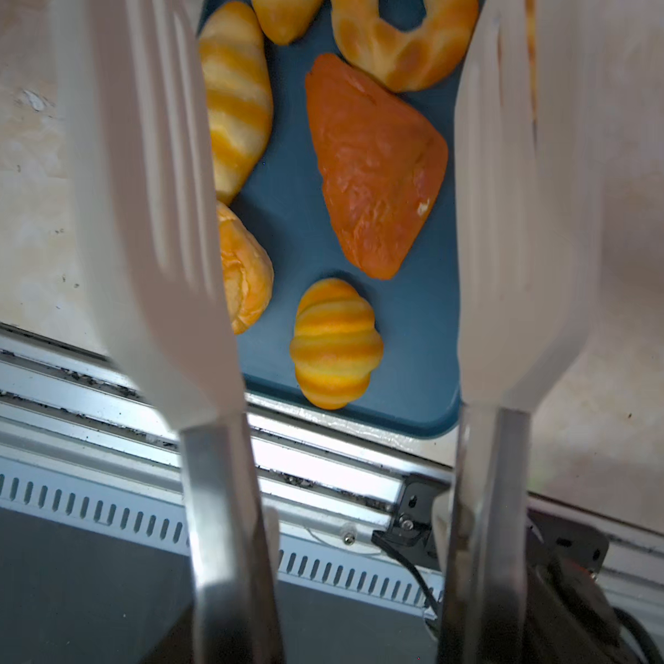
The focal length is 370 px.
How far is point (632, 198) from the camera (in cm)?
31.1
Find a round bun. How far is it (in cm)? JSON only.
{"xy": [408, 61], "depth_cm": 25.5}
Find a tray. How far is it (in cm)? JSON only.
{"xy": [411, 399], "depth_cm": 31.4}
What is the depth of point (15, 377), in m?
0.289
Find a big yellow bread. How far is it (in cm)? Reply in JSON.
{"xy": [337, 347], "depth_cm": 25.8}
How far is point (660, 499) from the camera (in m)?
0.348
